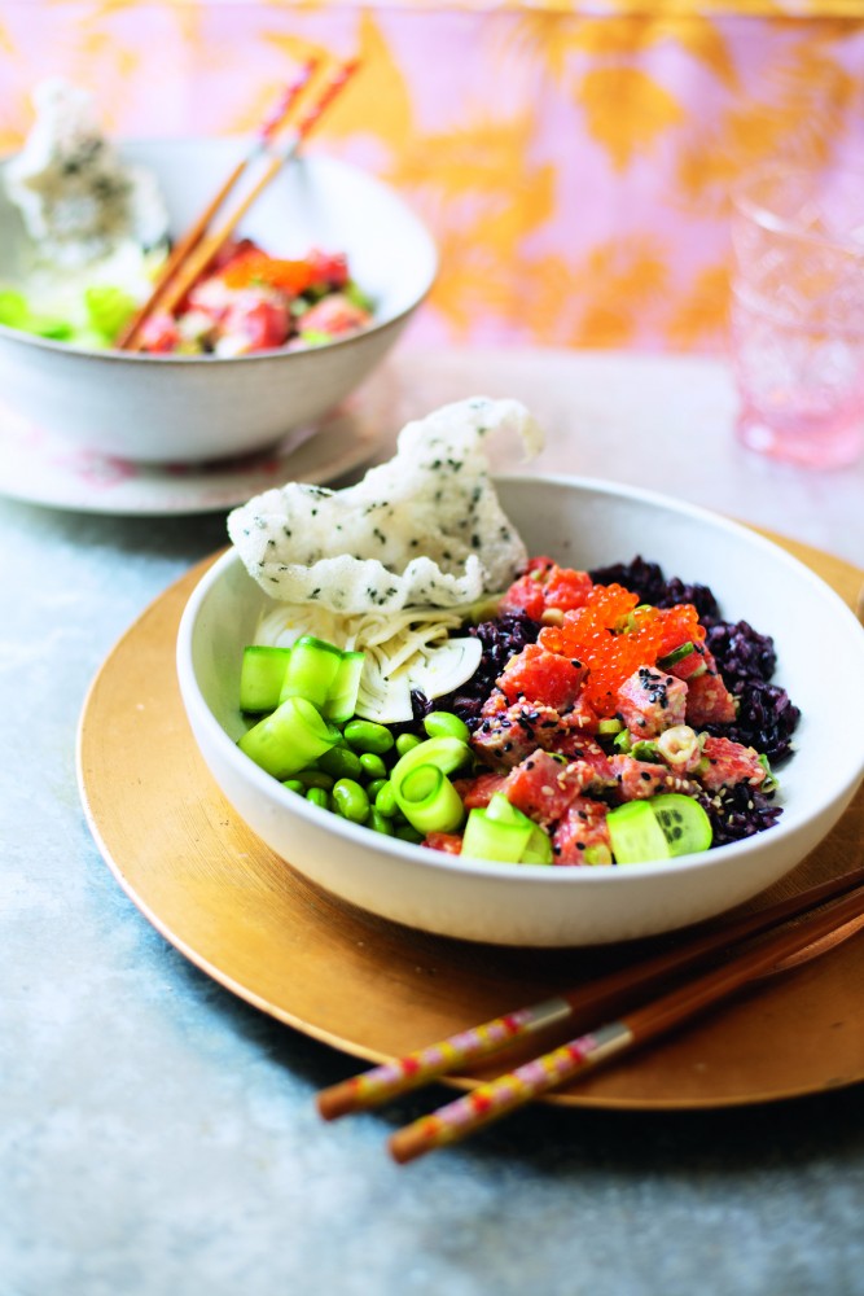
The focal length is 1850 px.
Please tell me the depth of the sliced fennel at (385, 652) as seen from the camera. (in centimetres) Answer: about 58.3 cm
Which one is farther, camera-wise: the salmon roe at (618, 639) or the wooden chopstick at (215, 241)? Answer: the wooden chopstick
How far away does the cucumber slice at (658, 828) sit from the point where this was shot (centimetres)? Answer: about 50.0 cm
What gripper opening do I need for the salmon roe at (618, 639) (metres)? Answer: about 0.046 m
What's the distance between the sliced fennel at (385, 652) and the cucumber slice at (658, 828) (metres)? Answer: about 0.122 m
